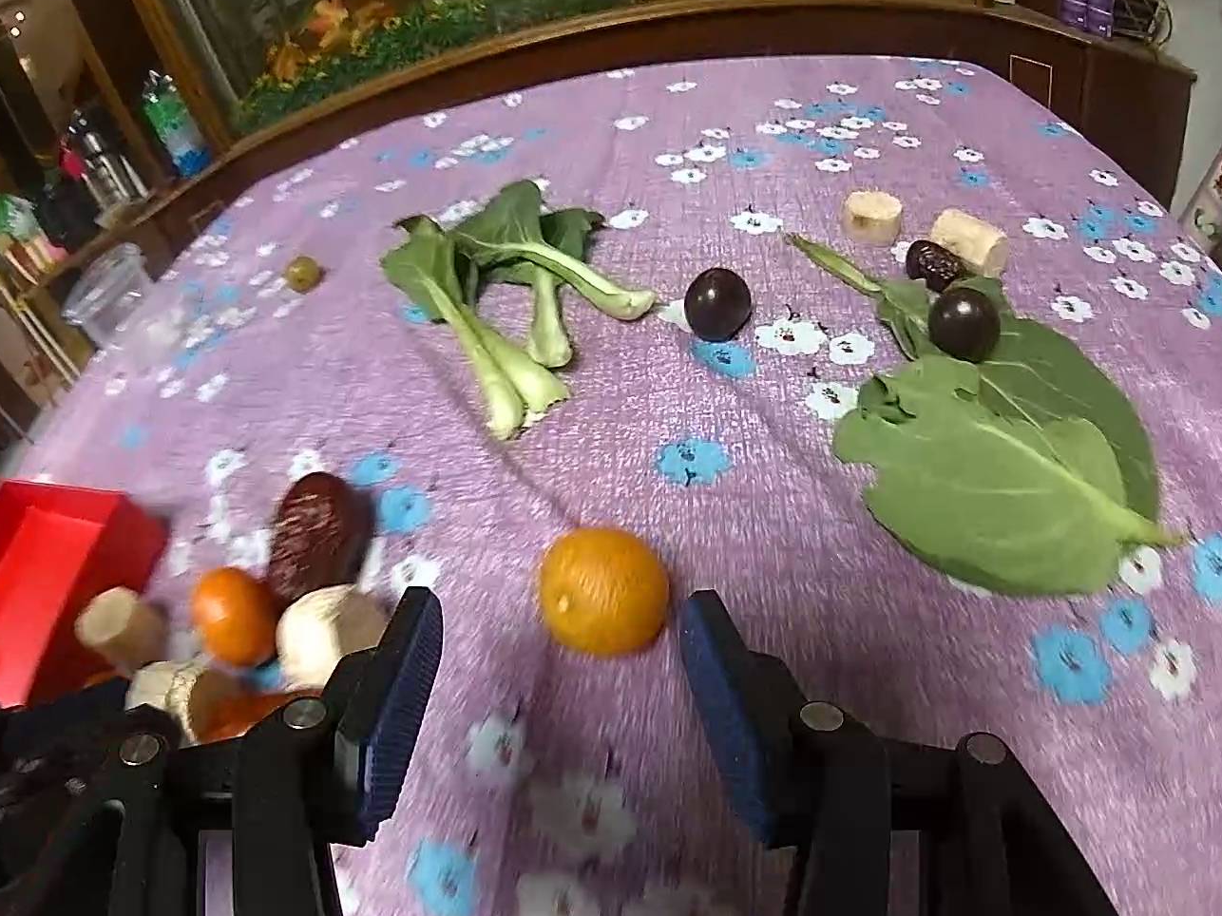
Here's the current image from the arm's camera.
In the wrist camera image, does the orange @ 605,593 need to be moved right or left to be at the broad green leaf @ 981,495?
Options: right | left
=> right
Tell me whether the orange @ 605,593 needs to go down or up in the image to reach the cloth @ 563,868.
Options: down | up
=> down
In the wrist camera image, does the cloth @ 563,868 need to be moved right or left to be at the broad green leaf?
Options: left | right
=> right
